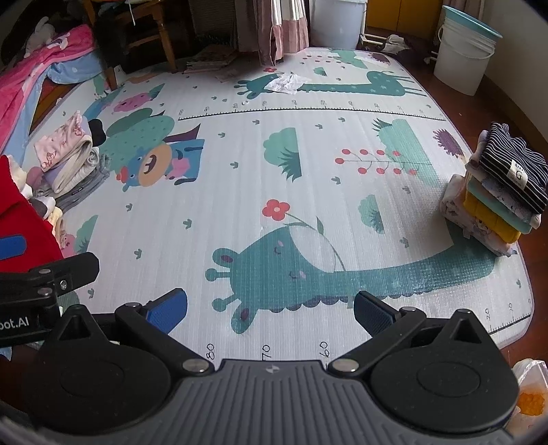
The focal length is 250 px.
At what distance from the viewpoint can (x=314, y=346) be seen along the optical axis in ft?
1.34

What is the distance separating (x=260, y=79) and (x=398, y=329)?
104.7cm

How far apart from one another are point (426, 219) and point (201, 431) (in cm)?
63.1

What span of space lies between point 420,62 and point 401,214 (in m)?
1.26

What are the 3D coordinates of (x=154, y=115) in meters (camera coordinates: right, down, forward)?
(-0.431, -0.432, 0.811)

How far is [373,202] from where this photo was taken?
56.0 cm

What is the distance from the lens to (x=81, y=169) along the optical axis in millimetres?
539

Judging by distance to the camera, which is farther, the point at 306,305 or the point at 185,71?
the point at 185,71

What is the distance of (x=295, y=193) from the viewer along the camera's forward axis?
0.58 meters

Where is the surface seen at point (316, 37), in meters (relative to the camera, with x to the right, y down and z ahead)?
(0.253, -1.054, 1.080)

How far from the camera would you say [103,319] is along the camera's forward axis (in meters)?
0.08

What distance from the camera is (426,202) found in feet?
1.82

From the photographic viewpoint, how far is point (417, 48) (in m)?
1.03

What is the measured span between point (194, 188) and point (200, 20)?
1261 mm

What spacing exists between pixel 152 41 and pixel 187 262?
1368 millimetres

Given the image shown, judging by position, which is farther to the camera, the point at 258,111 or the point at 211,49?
the point at 211,49

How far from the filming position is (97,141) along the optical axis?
21.90 inches

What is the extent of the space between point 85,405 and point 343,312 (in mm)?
454

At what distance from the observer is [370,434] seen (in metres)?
0.03

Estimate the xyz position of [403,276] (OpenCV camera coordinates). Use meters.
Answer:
(0.272, 0.092, 0.464)

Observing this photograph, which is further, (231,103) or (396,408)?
(231,103)

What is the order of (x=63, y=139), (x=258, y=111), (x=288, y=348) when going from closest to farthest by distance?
(x=288, y=348), (x=63, y=139), (x=258, y=111)

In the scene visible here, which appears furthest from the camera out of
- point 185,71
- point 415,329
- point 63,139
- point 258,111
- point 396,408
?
point 185,71
